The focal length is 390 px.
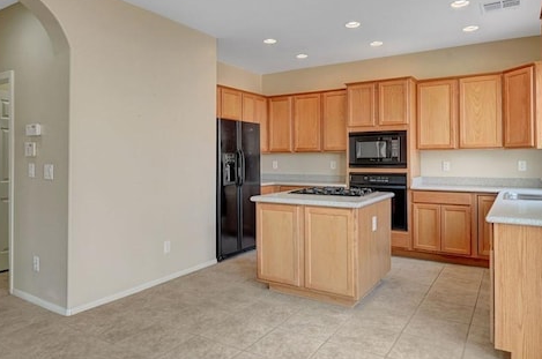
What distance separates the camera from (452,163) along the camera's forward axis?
5.31m

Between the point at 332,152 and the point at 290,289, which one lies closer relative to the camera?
the point at 290,289

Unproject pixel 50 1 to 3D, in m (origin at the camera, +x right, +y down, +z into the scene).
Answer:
(-1.71, -1.38, 2.91)

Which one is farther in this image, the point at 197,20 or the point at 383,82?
the point at 383,82

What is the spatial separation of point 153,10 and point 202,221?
7.60ft

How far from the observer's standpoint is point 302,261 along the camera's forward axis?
137 inches

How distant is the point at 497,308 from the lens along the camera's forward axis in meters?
2.40

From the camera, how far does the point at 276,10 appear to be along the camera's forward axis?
3.81 meters

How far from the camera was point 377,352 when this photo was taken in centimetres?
259

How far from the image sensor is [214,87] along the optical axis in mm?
4644

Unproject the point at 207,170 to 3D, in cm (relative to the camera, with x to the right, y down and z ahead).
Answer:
(-75, -11, 458)

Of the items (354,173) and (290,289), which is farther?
(354,173)

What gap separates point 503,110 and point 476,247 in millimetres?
1651

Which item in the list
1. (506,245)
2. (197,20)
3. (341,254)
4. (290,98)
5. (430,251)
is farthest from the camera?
(290,98)

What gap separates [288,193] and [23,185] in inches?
96.9

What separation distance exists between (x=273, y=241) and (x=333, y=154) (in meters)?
2.92

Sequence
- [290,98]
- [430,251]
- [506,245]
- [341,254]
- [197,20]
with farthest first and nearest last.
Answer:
[290,98], [430,251], [197,20], [341,254], [506,245]

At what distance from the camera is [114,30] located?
11.2ft

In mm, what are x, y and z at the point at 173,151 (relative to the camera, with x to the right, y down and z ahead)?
(-1030, -298, 4104)

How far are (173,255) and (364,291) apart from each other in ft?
6.45

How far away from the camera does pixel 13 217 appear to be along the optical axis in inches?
142

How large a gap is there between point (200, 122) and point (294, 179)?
2.55 meters

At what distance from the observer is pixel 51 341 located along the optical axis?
272cm
